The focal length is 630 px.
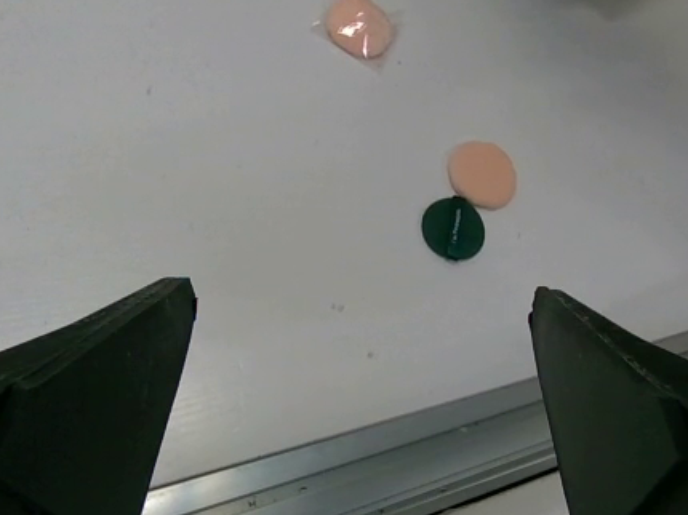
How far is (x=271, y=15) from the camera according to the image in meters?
0.51

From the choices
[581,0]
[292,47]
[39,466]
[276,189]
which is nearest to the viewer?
[39,466]

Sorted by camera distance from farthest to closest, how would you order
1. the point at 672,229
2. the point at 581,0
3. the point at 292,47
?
the point at 581,0
the point at 672,229
the point at 292,47

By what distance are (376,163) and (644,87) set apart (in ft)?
0.98

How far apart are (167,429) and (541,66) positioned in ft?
1.44

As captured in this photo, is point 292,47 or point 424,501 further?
point 292,47

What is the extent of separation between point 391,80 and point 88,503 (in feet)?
1.52

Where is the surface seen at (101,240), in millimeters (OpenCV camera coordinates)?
(-160, -12, 426)

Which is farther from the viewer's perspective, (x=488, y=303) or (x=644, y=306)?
(x=644, y=306)

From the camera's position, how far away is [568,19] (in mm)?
592

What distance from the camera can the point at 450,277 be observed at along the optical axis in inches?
18.77

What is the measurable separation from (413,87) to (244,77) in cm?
14.1

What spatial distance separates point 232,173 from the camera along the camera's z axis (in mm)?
462

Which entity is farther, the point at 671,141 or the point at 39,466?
the point at 671,141

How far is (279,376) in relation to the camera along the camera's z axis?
42.6 centimetres

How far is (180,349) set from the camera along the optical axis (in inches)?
5.81

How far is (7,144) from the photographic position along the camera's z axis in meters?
0.43

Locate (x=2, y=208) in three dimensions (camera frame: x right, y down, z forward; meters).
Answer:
(-0.220, -0.032, 0.418)

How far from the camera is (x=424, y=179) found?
49.7 cm

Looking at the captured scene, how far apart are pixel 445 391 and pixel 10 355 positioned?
15.03 inches

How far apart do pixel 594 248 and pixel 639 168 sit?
0.10m

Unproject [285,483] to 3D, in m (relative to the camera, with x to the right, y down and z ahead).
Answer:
(-0.037, 0.145, 0.414)

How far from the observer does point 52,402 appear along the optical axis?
91 mm
